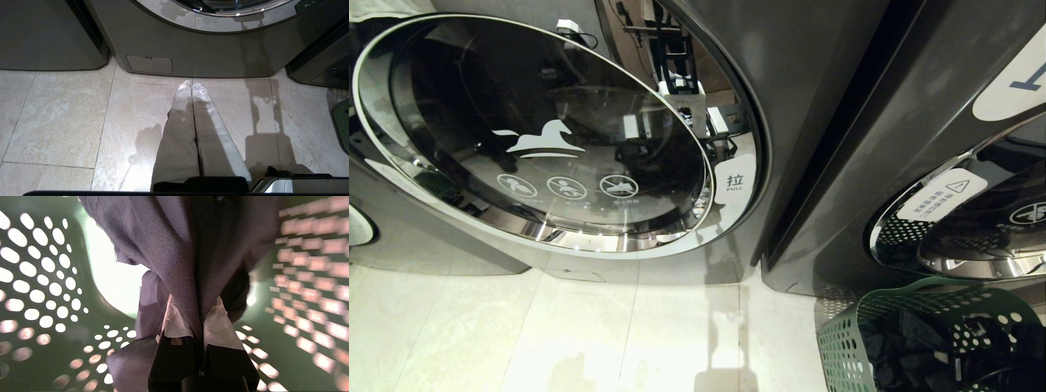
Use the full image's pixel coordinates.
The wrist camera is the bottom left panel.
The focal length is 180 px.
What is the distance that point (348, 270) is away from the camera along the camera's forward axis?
137 millimetres

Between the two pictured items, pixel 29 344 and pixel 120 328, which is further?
pixel 120 328

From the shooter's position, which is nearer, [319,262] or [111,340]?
[319,262]

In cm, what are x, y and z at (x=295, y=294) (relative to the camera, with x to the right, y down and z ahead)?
(13.5, 0.0, 20.2)

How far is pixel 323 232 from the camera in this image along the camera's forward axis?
0.502 feet

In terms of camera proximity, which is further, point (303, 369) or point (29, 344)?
point (29, 344)

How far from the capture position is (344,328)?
0.482 feet

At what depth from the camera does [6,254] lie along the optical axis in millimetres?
220

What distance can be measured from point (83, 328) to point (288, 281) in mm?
320

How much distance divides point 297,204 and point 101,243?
283 mm

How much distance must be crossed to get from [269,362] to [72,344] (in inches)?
11.34

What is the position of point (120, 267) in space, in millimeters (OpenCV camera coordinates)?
(-100, -50, 340)

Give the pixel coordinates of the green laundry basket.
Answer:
(37, 278)

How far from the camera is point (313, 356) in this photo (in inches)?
7.05

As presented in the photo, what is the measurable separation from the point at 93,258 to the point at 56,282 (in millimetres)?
73

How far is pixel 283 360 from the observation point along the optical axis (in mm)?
214

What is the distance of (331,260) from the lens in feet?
0.495

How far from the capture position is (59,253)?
0.950 feet
